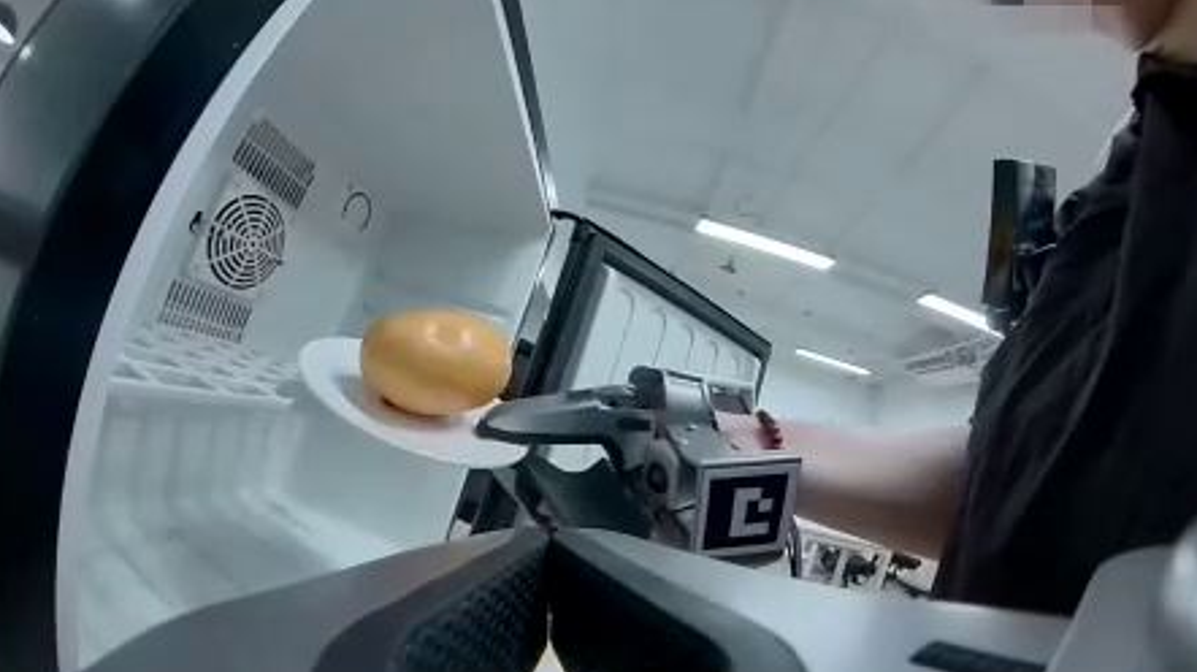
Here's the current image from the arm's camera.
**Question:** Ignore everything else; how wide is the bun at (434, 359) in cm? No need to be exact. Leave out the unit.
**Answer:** 9

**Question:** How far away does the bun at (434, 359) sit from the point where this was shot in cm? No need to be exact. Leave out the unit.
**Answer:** 23

